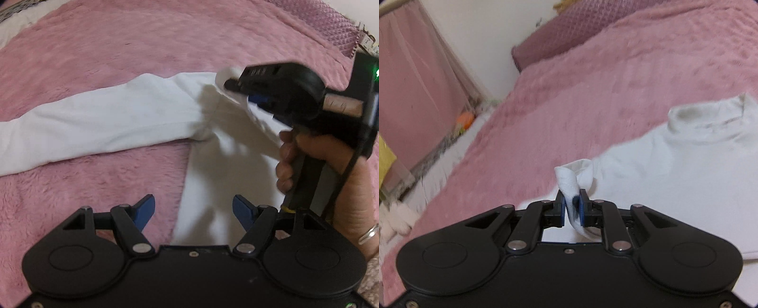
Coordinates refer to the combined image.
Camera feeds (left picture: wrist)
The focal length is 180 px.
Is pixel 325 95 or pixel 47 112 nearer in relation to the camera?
pixel 325 95

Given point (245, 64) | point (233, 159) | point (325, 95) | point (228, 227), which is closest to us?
point (325, 95)

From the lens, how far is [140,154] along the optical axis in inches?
8.20

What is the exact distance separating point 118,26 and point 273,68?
589mm

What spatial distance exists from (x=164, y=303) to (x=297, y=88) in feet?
0.441

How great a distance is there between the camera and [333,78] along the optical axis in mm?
664

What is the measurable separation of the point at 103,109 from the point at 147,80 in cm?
9.6

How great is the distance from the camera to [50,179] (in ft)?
0.522

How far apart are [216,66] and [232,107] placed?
0.151 metres

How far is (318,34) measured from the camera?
83.6cm

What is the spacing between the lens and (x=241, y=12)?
28.46 inches

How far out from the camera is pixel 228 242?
0.561 feet

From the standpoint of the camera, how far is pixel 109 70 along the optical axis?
0.296 metres

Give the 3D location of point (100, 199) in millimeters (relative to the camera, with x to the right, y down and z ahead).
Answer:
(-98, 46, 166)

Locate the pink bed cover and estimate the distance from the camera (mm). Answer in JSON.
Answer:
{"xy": [118, 47], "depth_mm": 359}

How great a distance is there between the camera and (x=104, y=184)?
17.6 centimetres

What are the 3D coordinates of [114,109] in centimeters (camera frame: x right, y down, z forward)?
(-11.4, -6.7, 23.1)
